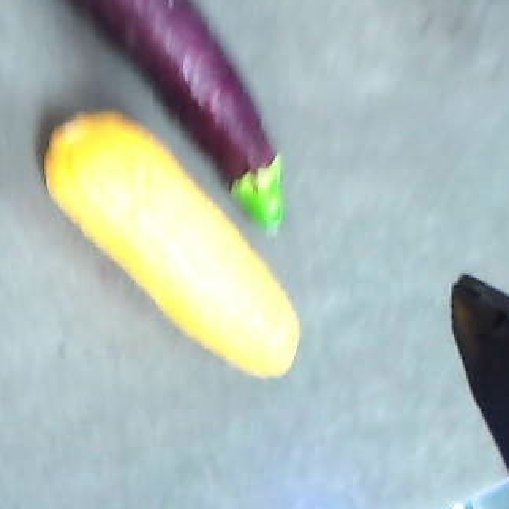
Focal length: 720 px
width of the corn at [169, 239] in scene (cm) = 4.2
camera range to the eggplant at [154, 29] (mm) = 283
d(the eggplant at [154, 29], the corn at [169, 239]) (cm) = 8.4
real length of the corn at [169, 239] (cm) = 13.2
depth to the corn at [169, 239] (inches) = 10.3
